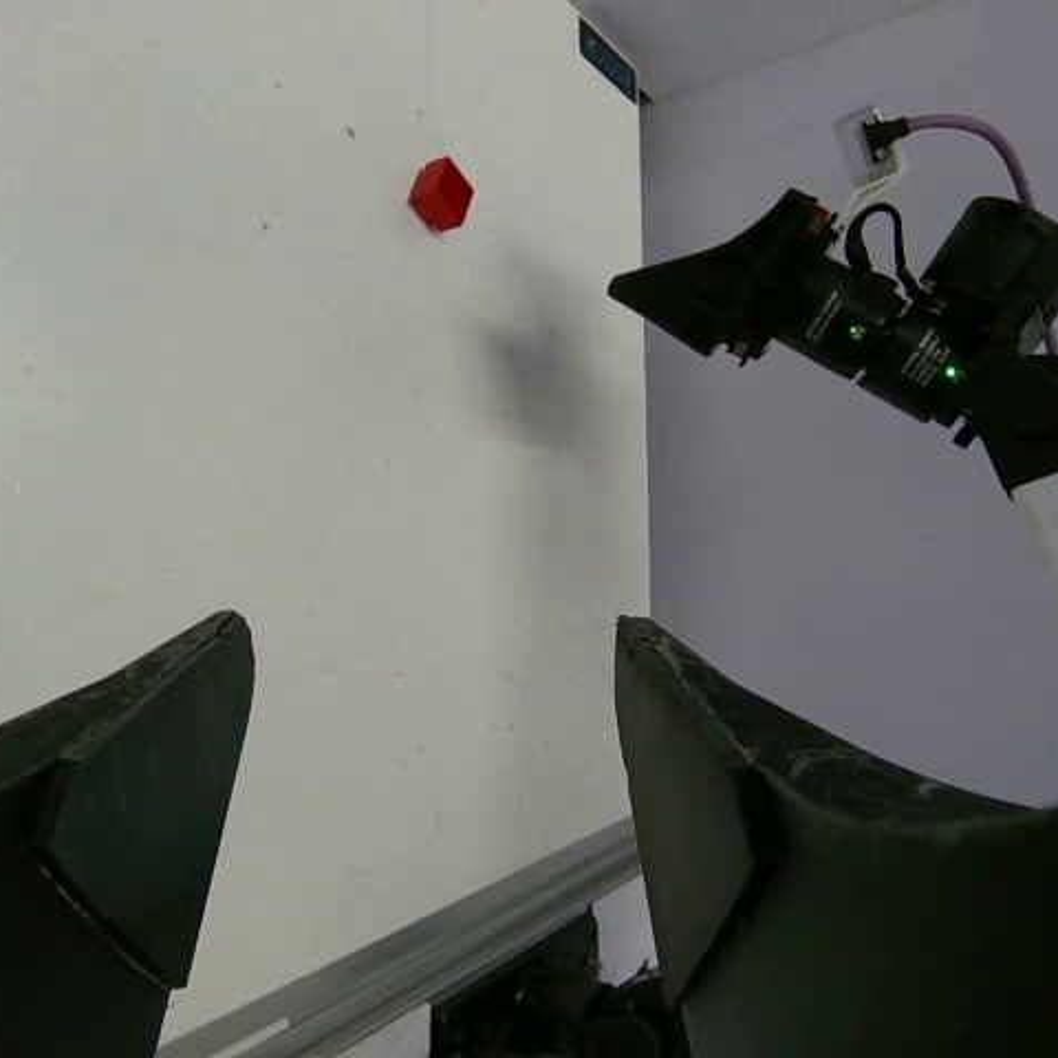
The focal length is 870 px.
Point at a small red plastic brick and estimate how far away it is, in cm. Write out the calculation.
Pixel: (441, 197)
Opposite edges: (420, 172), (465, 217)
Size in the image = √((465 - 420)² + (217 - 172)²) = 64 px
True size ≈ 4.0 cm
Depth = focal length · true size / size in the image = 870 · 4.0 / 64 = 54.4 cm
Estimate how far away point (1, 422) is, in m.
0.348
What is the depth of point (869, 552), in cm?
74.8
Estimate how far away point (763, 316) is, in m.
0.506
